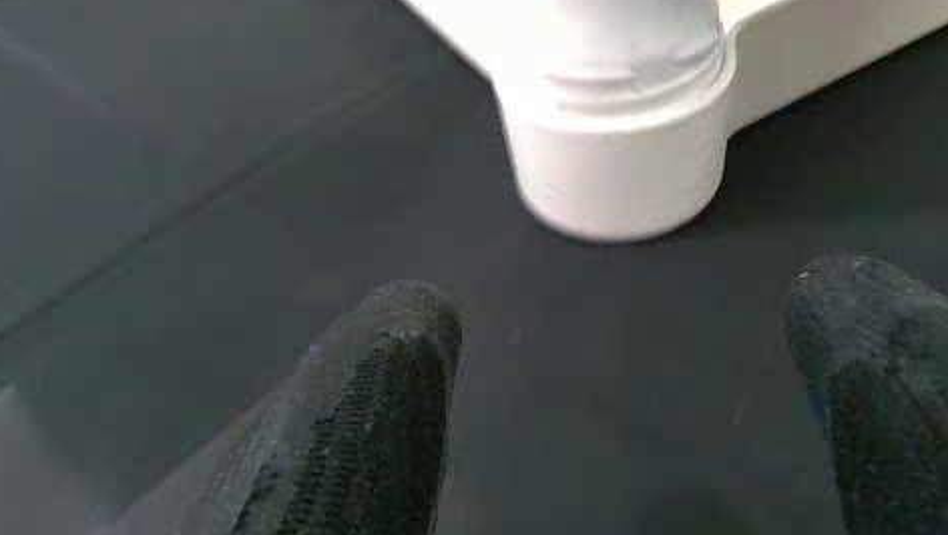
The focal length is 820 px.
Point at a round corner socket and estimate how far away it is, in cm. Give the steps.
Pixel: (599, 175)
Edges: (515, 172), (730, 133)
Apparent span = sqrt((730 - 515)**2 + (172 - 133)**2) = 219 px
True span ~ 5.1 cm
Depth = focal length * true span / apparent span = 820 * 5.1 / 219 = 19.1 cm
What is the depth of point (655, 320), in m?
0.18
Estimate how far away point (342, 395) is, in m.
0.07
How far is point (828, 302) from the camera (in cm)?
9.0
